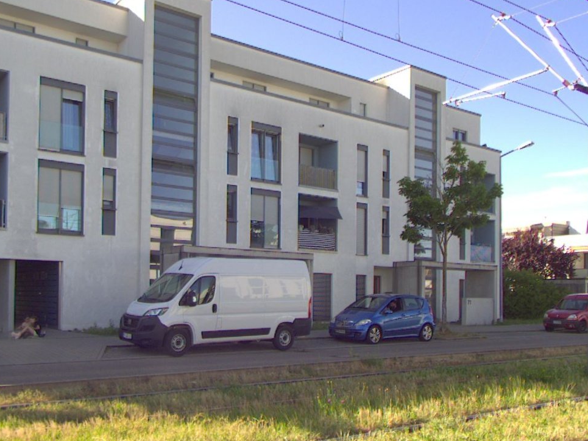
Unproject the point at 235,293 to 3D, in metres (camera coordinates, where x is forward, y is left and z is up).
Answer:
(15.81, 1.56, -1.88)

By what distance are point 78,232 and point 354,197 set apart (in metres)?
14.4

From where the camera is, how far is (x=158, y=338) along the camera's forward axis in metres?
14.5

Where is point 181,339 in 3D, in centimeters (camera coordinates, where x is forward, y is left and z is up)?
(1463, 282, -286)

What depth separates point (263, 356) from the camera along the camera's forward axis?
40.9 feet

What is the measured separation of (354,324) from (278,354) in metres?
6.35

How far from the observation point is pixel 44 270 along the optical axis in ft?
70.4

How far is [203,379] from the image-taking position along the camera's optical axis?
9.32m

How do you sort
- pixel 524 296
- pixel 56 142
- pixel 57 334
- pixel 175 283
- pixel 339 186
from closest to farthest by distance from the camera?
1. pixel 175 283
2. pixel 57 334
3. pixel 56 142
4. pixel 339 186
5. pixel 524 296

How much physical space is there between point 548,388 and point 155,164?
17.5 m

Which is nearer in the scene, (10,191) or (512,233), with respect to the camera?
(10,191)

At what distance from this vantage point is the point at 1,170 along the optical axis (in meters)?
19.4

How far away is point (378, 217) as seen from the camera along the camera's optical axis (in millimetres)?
31546

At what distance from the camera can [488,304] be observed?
3159cm

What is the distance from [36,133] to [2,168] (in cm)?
179

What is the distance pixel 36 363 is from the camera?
10.6 metres

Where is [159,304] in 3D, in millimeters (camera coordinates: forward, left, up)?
(14489, 3348, -1980)

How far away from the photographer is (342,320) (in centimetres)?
1970

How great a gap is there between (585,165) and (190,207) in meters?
15.5

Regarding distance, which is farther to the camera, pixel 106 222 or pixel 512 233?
pixel 512 233

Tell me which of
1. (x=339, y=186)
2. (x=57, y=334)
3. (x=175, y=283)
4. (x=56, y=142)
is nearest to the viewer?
(x=175, y=283)

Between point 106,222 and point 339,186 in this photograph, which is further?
point 339,186

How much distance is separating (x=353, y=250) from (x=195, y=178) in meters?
9.51
